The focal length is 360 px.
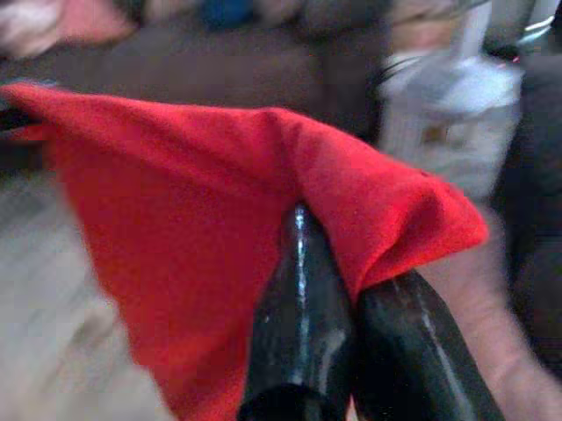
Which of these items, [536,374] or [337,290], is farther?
[536,374]

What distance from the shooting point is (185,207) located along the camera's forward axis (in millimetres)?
126

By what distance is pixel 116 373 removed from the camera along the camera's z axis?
833 mm

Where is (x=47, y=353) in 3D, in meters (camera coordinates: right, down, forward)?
(-0.585, 0.368, 0.876)

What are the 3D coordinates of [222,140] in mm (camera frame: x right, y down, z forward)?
(-18, -19, 104)

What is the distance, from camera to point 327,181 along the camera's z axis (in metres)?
0.074

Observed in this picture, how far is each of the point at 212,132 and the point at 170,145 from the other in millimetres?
18

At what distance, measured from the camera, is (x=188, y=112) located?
11.0 centimetres

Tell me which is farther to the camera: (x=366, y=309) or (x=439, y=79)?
(x=439, y=79)

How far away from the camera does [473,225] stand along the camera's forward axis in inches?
2.51

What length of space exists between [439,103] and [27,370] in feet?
3.825

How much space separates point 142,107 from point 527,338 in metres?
0.570

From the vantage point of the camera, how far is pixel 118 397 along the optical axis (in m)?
0.802

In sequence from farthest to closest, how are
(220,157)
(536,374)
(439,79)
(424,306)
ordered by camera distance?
(439,79)
(536,374)
(220,157)
(424,306)

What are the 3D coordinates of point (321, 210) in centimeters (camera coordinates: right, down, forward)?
(0.8, 0.1, 7.1)

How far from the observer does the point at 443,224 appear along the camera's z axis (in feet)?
0.199

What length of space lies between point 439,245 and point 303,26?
1.039 meters

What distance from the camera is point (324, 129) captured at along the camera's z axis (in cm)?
8.5

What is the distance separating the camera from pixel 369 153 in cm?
7.4

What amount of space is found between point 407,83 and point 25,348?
44.99 inches

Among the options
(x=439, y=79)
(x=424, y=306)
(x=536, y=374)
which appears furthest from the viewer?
(x=439, y=79)

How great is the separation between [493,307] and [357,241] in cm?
57.2

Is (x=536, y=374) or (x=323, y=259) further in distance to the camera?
(x=536, y=374)
